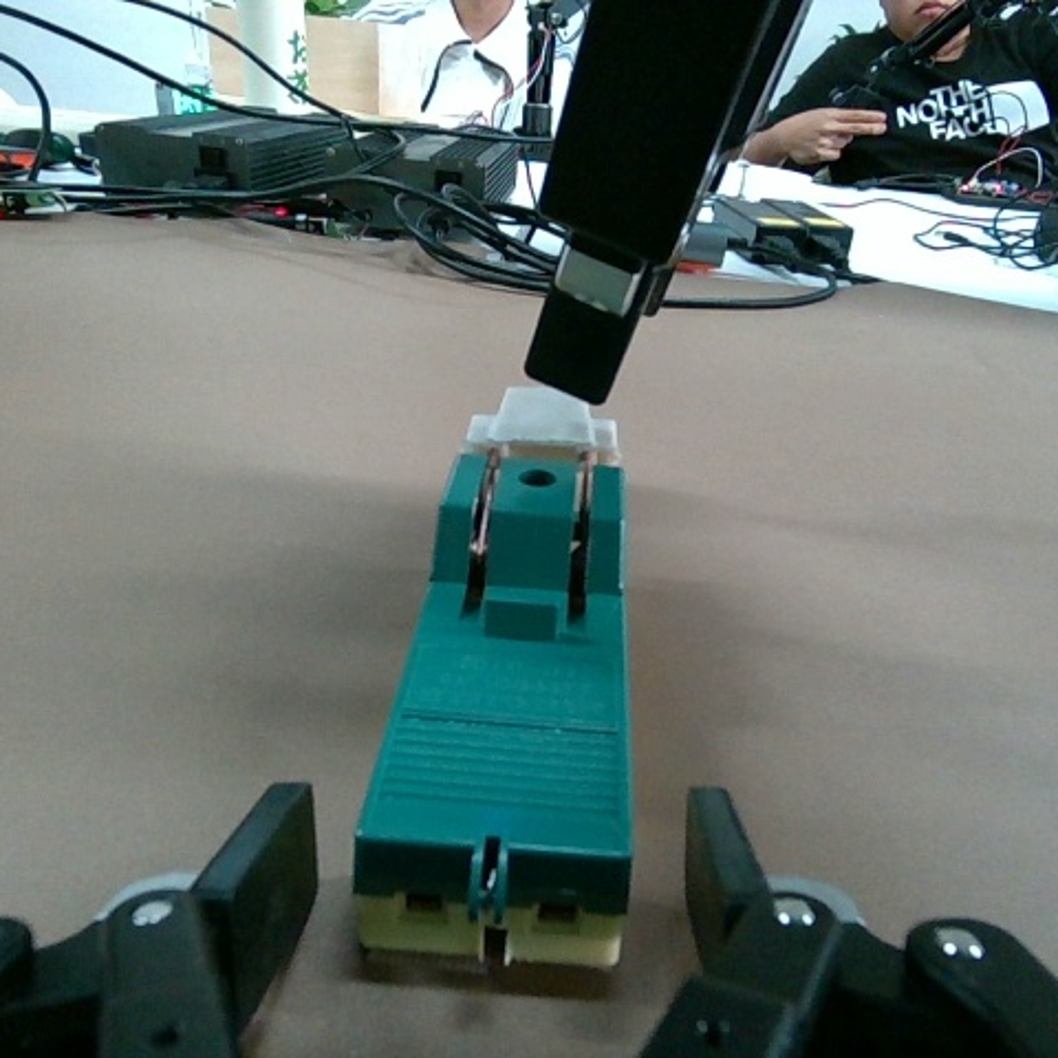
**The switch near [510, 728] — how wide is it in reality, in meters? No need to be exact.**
0.04 meters.

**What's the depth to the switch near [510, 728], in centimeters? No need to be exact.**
15 centimeters.

